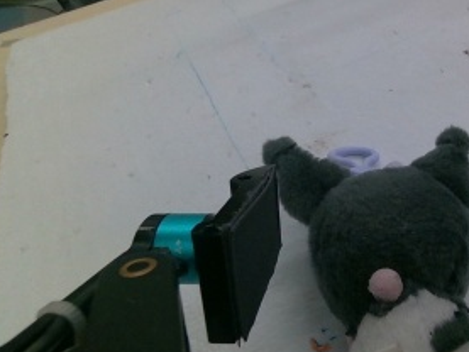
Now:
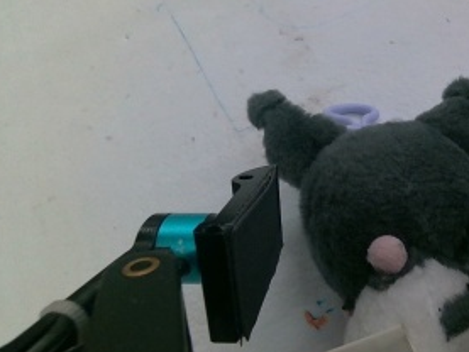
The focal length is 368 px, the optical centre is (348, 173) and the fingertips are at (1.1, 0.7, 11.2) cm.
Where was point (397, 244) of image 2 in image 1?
[395, 276]
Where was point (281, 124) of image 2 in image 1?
[293, 167]
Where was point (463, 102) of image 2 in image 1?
[453, 149]
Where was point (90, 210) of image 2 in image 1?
[113, 242]
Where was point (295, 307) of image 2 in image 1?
[301, 334]
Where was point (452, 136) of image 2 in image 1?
[444, 179]
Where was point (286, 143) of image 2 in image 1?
[297, 184]
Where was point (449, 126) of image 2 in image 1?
[441, 170]
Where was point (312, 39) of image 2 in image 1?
[318, 86]
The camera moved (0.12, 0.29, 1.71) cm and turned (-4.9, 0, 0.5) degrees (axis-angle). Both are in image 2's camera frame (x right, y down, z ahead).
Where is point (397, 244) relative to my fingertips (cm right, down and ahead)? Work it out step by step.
In image 1: (395, 276)
Lens distortion: small
With the camera's turn undone = (395, 276) rotated by (4.9, 0, -0.5) degrees = (395, 242)
Shift in x = 395 − 397 = -2 px, too small to triangulate
Estimated depth ≈ 9.5 cm
Right of the camera = (x − centre x) × depth / focal length = (397 − 348) × 9.5 / 368 = 1.3 cm
Down from the camera = (y − centre y) × depth / focal length = (244 − 173) × 9.5 / 368 = 1.8 cm
From the fingertips = (right, down, depth) − fingertips = (1.3, 1.8, 9.5) − (1.1, 0.7, 11.2) = (0.2, 1.1, -1.7) cm
Is that point where the fingertips would close? yes
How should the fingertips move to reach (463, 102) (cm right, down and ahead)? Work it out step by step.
In image 1: (453, 149)
Lens distortion: small, but the point shifts too little to triangulate reliably
Estimated depth ≈ 13.4 cm
Right of the camera = (x − centre x) × depth / focal length = (463 − 348) × 13.4 / 368 = 4.2 cm
Down from the camera = (y − centre y) × depth / focal length = (102 − 173) × 13.4 / 368 = -2.6 cm
From the fingertips = (right, down, depth) − fingertips = (4.2, -2.6, 13.4) − (1.1, 0.7, 11.2) = (3.1, -3.3, 2.2) cm
Is that point where the fingertips would close? no
